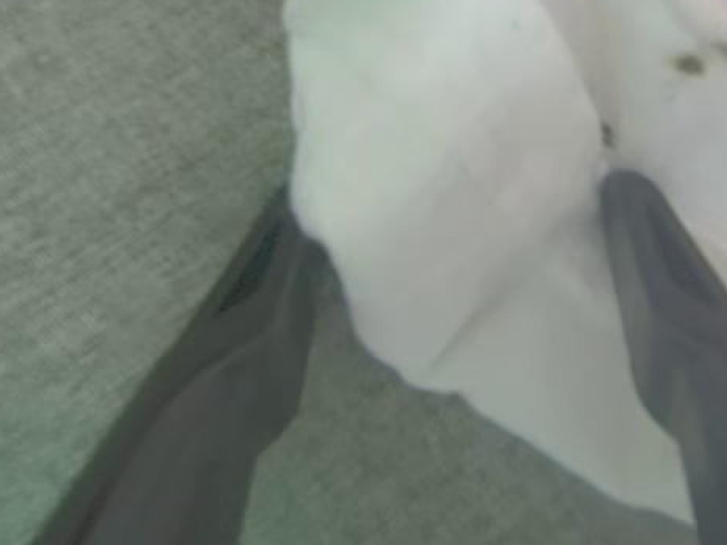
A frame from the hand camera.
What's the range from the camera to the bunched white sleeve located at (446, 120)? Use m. The bunched white sleeve located at (446, 120) sits about 0.084 meters away.
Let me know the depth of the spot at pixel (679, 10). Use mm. Roughly 83 millimeters.
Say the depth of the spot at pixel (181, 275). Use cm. The camera is 9.6 centimeters from the spot at pixel (181, 275).
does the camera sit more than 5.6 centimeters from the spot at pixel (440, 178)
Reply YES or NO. YES
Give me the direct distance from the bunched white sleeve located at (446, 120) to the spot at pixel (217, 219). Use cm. My estimate is 2.9 centimeters.
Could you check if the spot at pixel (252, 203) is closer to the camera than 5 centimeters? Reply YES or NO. NO
